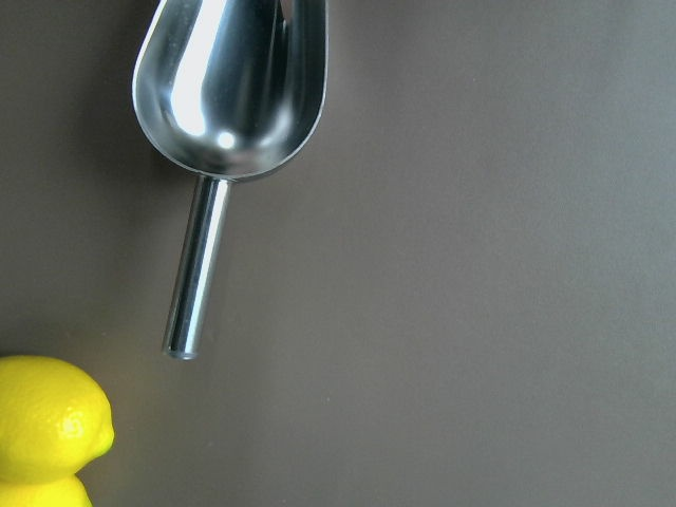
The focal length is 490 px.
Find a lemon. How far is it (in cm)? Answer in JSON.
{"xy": [55, 411], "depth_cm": 26.3}
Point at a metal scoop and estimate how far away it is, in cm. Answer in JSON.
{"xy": [228, 87], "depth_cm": 27.6}
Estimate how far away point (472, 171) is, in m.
0.296
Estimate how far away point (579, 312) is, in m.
0.306
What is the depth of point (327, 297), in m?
0.306
